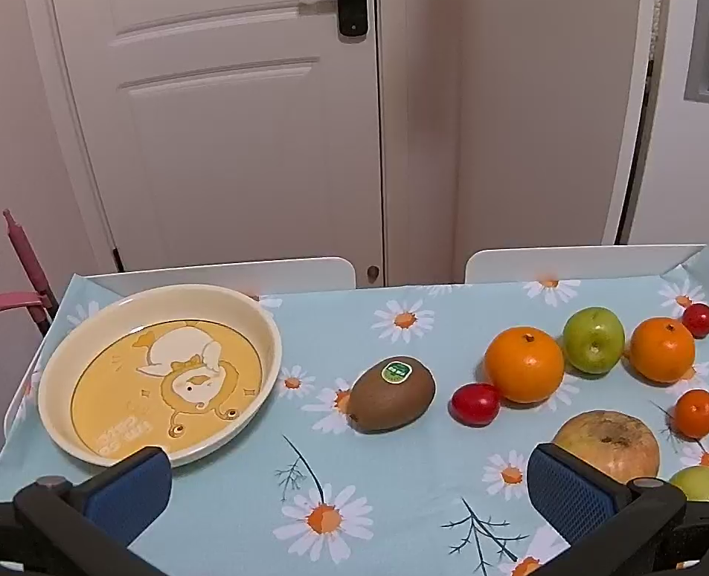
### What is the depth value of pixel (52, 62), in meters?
Relative to the camera, pixel (52, 62) sits at a depth of 1.149 m.

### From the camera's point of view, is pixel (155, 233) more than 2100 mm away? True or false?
False.

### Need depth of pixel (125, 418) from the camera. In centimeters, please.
From the lens, pixel (125, 418) is about 40.0 cm away.

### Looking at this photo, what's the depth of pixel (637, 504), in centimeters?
Pixel (637, 504) sits 8.3 cm from the camera.

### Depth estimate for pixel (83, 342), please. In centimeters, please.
The range from the camera to pixel (83, 342) is 44.8 cm.

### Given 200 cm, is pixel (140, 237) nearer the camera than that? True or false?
True.

